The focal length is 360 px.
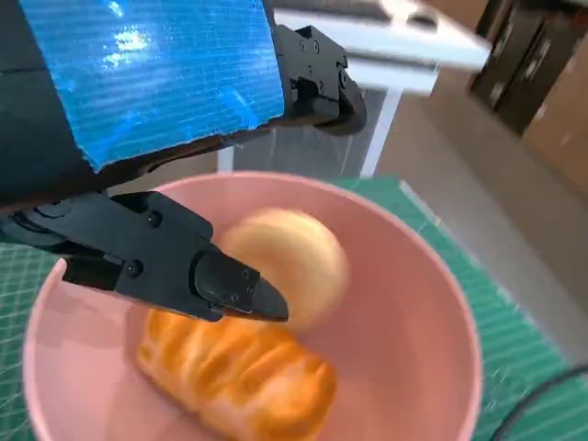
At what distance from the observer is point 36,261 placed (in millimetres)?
275

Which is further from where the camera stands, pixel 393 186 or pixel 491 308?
pixel 393 186

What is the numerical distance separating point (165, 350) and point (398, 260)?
0.14m

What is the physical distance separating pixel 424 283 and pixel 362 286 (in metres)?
0.04

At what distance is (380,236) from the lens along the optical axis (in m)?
0.24

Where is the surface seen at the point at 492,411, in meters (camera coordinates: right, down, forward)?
(0.136, 0.128, 0.241)

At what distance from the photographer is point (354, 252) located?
0.807 ft

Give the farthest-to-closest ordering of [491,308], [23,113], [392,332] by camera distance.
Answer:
[491,308]
[392,332]
[23,113]

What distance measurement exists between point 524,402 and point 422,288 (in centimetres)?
11.9

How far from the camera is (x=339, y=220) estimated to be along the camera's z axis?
0.804ft

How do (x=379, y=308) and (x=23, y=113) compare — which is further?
(x=379, y=308)

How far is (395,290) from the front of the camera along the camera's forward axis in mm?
228

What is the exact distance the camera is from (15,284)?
258mm

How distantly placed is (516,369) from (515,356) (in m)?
0.01

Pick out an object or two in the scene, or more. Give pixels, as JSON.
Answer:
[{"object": "orange-glazed loaf", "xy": [241, 371]}]

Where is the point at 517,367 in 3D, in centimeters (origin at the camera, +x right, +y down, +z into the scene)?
(17.0, 11.0, 26.9)

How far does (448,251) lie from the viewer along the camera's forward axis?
367 millimetres

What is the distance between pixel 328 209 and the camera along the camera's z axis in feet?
0.80
